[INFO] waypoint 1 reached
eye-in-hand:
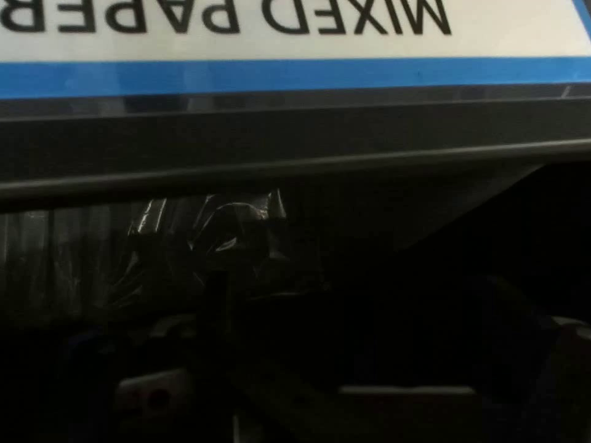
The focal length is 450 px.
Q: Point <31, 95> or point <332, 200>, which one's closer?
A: point <31, 95>
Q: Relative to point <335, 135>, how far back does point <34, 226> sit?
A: approximately 28.7 cm
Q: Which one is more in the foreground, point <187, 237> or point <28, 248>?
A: point <28, 248>
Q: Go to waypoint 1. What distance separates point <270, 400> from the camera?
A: approximately 8.3 cm
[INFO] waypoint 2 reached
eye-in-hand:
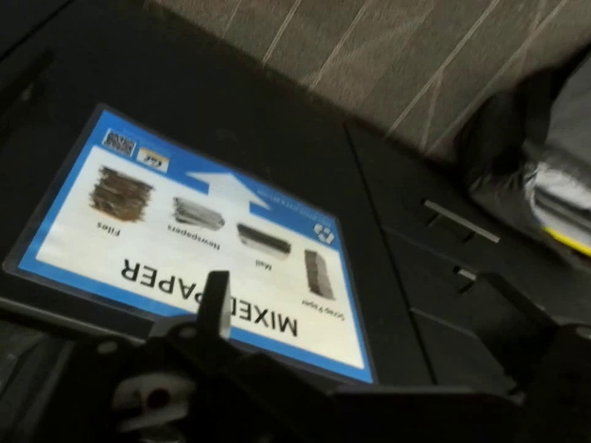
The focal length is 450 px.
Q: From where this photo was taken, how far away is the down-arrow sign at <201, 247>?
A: approximately 36.7 cm
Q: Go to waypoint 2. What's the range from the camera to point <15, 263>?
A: approximately 26.4 cm
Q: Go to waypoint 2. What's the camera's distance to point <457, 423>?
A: approximately 8.9 cm
